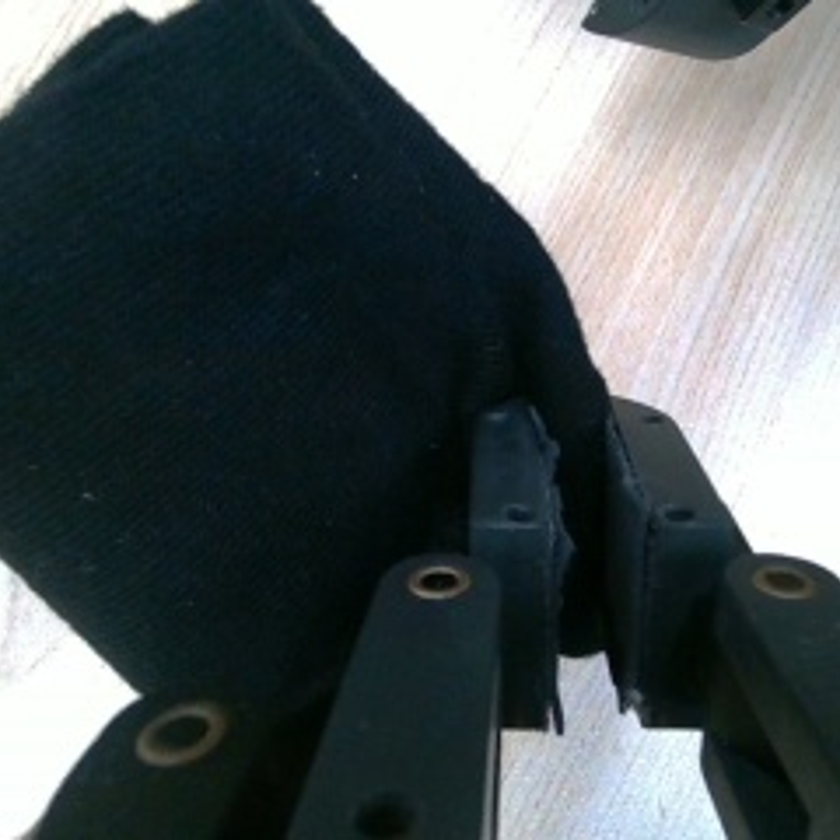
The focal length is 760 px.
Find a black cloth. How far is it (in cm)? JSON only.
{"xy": [173, 323], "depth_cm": 7.9}
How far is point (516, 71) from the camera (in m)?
0.137
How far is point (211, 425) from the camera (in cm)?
8.2
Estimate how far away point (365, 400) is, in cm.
8.9
